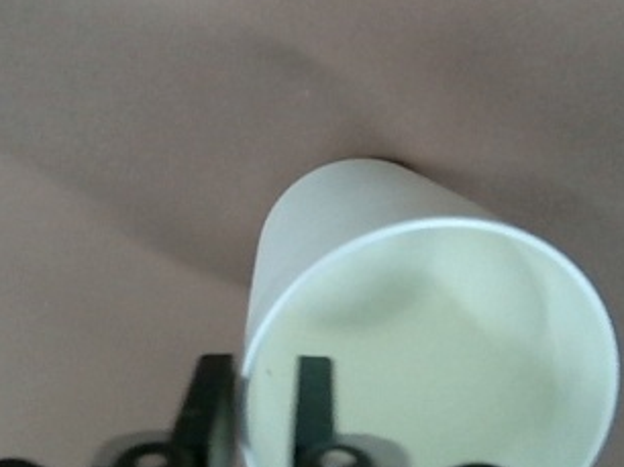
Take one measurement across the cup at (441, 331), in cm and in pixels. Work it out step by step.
Actual size ≈ 6.8 cm
Edges: (245, 349), (609, 316)
Apparent size = √((609 - 245)² + (349 - 316)²) = 365 px
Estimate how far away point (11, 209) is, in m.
0.248
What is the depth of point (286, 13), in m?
0.222
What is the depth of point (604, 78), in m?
0.219
